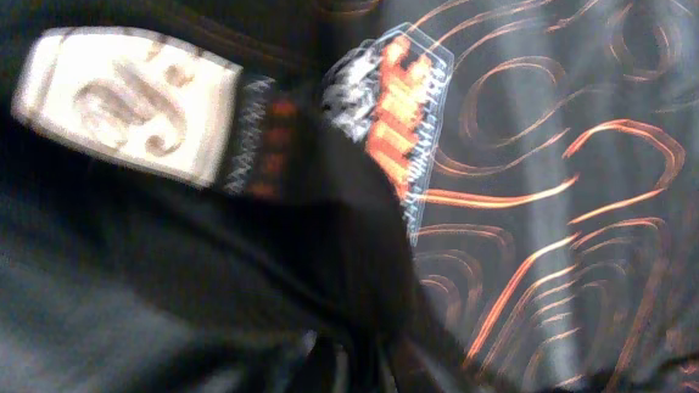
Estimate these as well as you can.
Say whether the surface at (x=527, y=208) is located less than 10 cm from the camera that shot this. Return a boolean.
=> false
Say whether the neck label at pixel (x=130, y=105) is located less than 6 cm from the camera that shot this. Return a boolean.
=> false
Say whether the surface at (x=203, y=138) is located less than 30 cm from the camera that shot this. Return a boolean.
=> true
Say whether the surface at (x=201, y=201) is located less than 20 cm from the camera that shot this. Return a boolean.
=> true
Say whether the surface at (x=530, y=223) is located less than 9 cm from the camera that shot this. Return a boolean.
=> false
